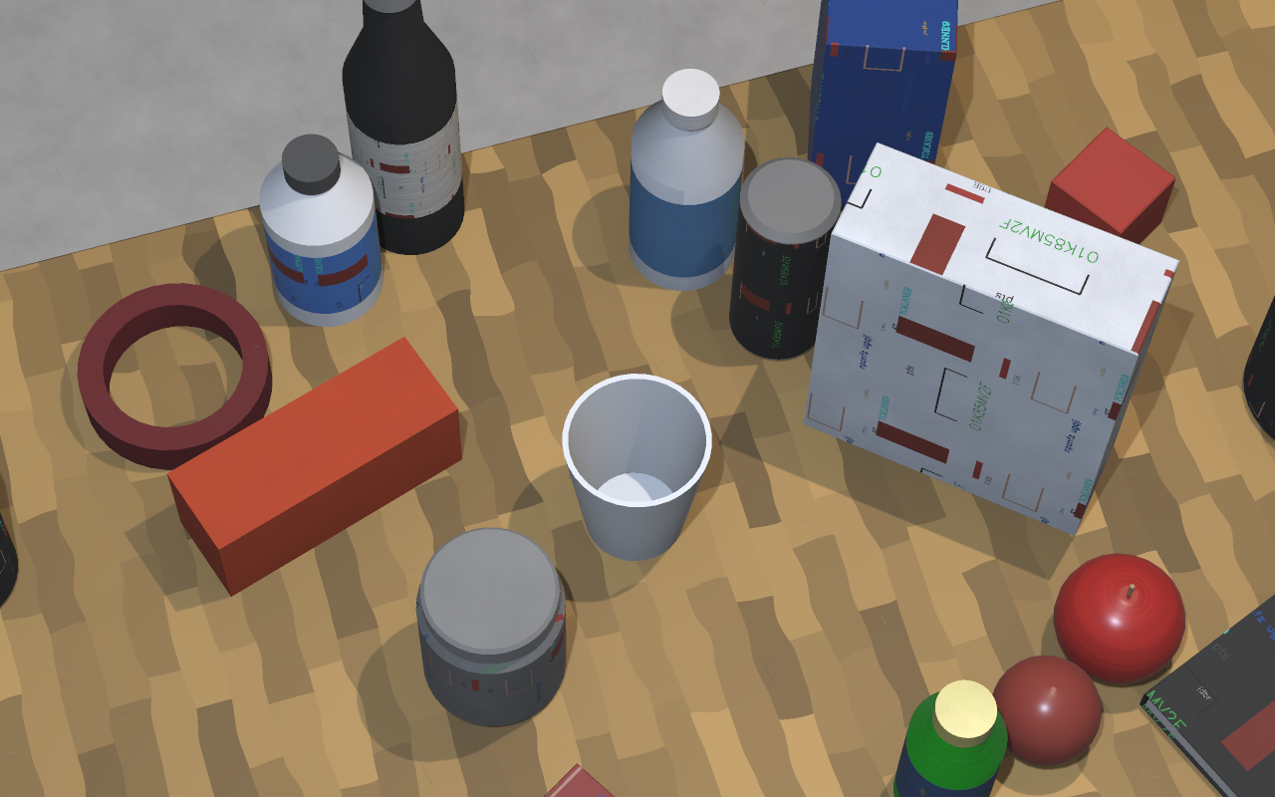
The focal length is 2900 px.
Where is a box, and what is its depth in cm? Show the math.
Location: (880, 82)
Edge pixels: (810, 101), (945, 107)
Apparent span = √((945 − 810)² + (107 − 101)²) = 135 px
True span ≈ 7.3 cm
Depth = focal length × true span / apparent span = 2900 × 7.3 / 135 = 156.8 cm
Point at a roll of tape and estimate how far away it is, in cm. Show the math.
Location: (154, 317)
Edge pixels: (89, 418), (255, 322)
Apparent span = √((255 − 89)² + (418 − 322)²) = 192 px
True span ≈ 10.5 cm
Depth = focal length × true span / apparent span = 2900 × 10.5 / 192 = 158.6 cm
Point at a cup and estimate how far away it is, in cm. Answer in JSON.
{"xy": [636, 461], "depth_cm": 157.0}
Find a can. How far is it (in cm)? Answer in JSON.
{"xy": [782, 256], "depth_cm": 151.4}
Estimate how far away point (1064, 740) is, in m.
1.467
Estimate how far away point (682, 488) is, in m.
1.479
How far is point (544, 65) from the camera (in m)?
2.787
